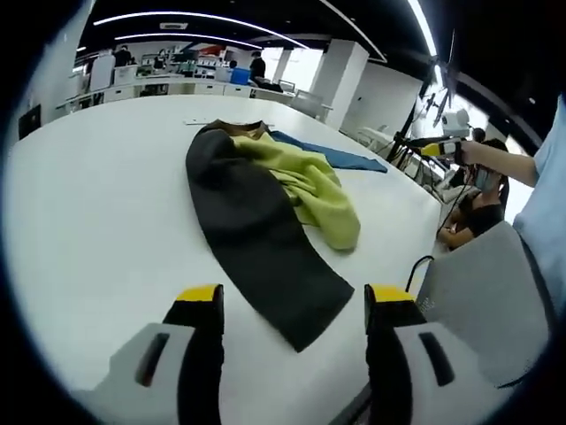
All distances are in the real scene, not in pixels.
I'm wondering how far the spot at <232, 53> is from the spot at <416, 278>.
About 584.6 cm
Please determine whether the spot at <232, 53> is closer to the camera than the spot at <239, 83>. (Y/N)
N
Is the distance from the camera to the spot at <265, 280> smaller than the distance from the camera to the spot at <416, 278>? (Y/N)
Y
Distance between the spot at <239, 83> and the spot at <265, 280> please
About 276.7 cm
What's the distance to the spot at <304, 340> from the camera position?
About 11.8 cm
